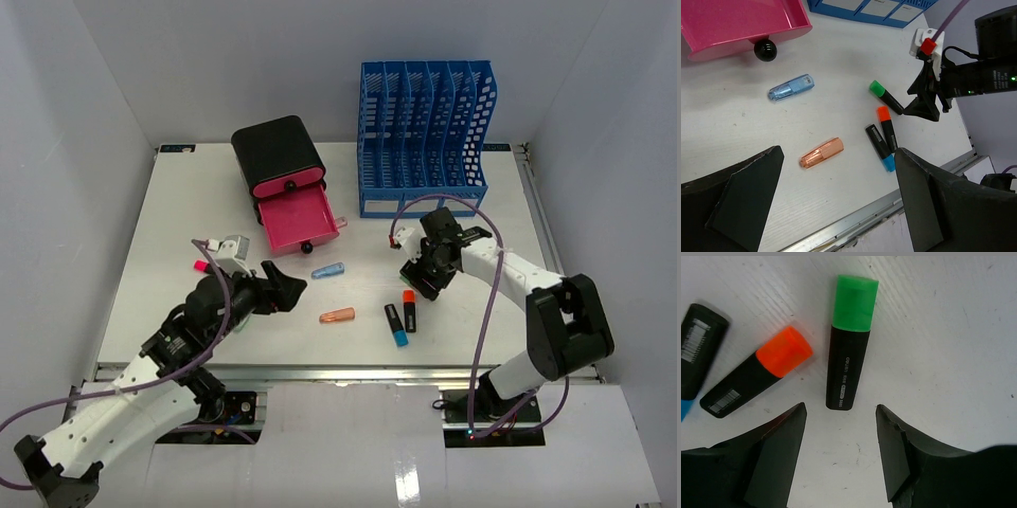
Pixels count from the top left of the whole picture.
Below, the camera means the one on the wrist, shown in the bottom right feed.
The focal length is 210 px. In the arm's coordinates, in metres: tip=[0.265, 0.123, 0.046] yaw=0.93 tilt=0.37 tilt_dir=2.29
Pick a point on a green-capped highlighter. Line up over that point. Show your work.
Green-capped highlighter: at (849, 342)
Spot straight below the gripper: (839, 392)
Error right in the image ≈ 0.008 m
Error up in the image ≈ 0.043 m
Image right, in the arm's axes = (cos(yaw), sin(yaw)) = (cos(0.93), sin(0.93)) = (0.598, 0.802)
Image up, in the arm's axes = (-sin(yaw), cos(yaw)) = (-0.802, 0.598)
Move = error right × image right + error up × image up = 0.008 × (0.598, 0.802) + 0.043 × (-0.802, 0.598) = (-0.030, 0.032) m
New position = tip + move = (0.265, 0.123) + (-0.030, 0.032) = (0.235, 0.155) m
Distance to move = √((-0.030)² + 0.032²) = 0.044 m
Lined up already (within 0.02 m)? 0.044 ≥ 0.02, so no
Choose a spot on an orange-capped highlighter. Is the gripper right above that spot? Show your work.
Orange-capped highlighter: at (760, 371)
Spot straight below the gripper: (839, 392)
Error right in the image ≈ -0.058 m
Error up in the image ≈ 0.022 m
Image right, in the arm's axes = (cos(yaw), sin(yaw)) = (cos(0.93), sin(0.93)) = (0.598, 0.802)
Image up, in the arm's axes = (-sin(yaw), cos(yaw)) = (-0.802, 0.598)
Move = error right × image right + error up × image up = -0.058 × (0.598, 0.802) + 0.022 × (-0.802, 0.598) = (-0.052, -0.033) m
New position = tip + move = (0.265, 0.123) + (-0.052, -0.033) = (0.213, 0.090) m
Distance to move = √((-0.052)² + (-0.033)²) = 0.062 m
Lined up (within 0.02 m)? 0.062 ≥ 0.02, so no
